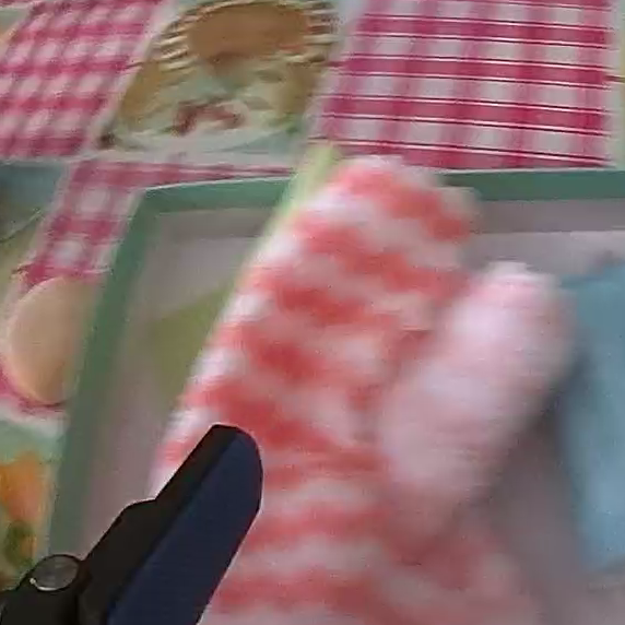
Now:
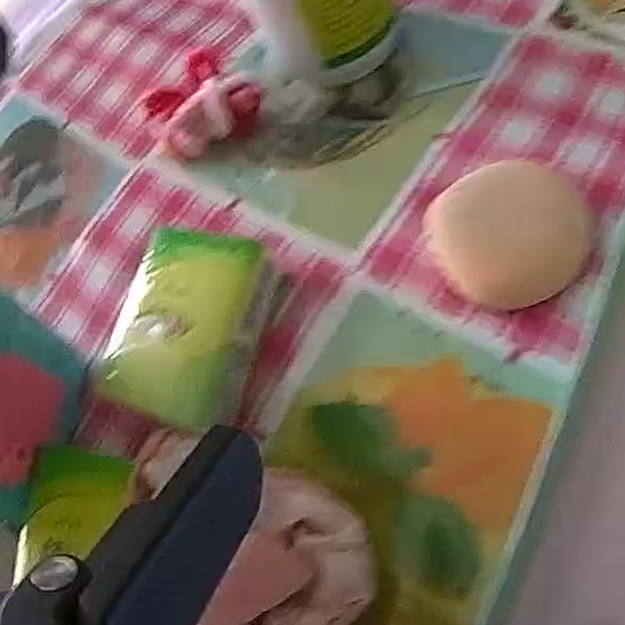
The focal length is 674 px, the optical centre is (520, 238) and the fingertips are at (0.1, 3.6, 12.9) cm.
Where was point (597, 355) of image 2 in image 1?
[79, 430]
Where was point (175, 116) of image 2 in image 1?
out of view
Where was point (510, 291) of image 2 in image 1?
[52, 388]
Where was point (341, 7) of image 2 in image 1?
out of view
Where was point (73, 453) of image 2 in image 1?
out of view
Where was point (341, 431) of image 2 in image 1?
out of view
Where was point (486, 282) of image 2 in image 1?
[38, 385]
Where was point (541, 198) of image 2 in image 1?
[61, 307]
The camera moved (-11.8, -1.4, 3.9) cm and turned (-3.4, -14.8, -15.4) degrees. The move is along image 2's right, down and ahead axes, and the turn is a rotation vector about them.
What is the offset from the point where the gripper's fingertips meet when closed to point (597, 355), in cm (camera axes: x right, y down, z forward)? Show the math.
In image 1: (79, 430)
Lens distortion: too large to triangulate
Depth by eye ~ 17.9 cm
Right of the camera = (x - centre x) * depth / focal length = (597 - 520) * 17.9 / 674 = 2.0 cm
Down from the camera = (y - centre y) * depth / focal length = (355 - 238) * 17.9 / 674 = 3.1 cm
From the fingertips = (right, down, depth) - fingertips = (2.0, 3.1, 17.9) - (0.1, 3.6, 12.9) = (1.9, -0.5, 5.0) cm
Between the fingers? no
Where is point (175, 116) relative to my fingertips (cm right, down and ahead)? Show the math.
In image 1: out of view, so can't triangulate
Depth by eye ~ 23.3 cm
Right of the camera ~ -13.4 cm
Down from the camera ~ -4.7 cm
From the fingertips = (right, down, depth) - fingertips = (-13.4, -4.7, 23.3) - (0.1, 3.6, 12.9) = (-13.5, -8.3, 10.4) cm
Between the fingers? no
